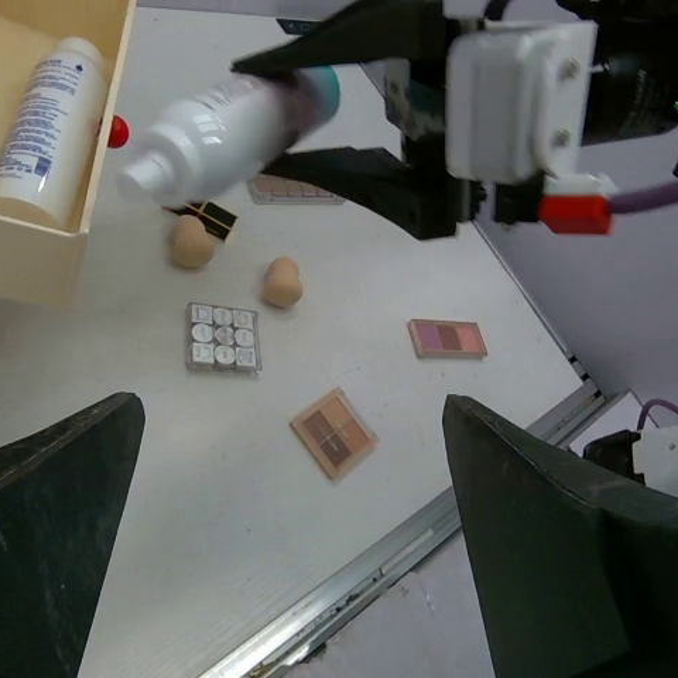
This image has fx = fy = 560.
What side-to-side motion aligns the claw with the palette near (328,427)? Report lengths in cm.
right by 2.2

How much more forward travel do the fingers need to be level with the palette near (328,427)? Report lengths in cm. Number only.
19.7

